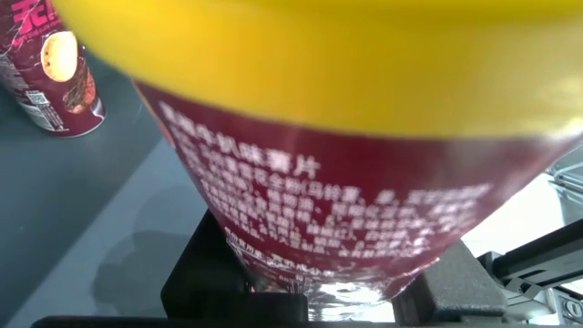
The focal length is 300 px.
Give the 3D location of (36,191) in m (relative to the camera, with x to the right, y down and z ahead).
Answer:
(-0.231, 0.020, 0.269)

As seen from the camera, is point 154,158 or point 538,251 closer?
point 538,251

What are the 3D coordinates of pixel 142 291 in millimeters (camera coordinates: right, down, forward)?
(-120, 98, 241)

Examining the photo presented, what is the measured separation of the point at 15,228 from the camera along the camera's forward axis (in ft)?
0.813

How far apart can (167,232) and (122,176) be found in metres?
0.080

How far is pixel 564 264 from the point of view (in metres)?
0.228

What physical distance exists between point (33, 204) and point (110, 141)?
9.2cm

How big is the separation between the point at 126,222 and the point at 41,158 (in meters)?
0.112

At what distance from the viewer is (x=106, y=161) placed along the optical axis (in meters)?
0.305

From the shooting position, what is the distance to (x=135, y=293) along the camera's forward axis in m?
0.238

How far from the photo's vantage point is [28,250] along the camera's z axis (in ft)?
0.789

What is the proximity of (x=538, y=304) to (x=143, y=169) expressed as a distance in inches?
15.66

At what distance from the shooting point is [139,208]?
283 mm

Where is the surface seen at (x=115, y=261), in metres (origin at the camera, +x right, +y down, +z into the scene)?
(-0.149, 0.077, 0.251)

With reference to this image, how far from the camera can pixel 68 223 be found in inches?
10.23

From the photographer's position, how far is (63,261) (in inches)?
9.53

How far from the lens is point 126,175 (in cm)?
30.1

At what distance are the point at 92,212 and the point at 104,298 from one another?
0.081 metres

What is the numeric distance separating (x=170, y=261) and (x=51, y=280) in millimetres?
88
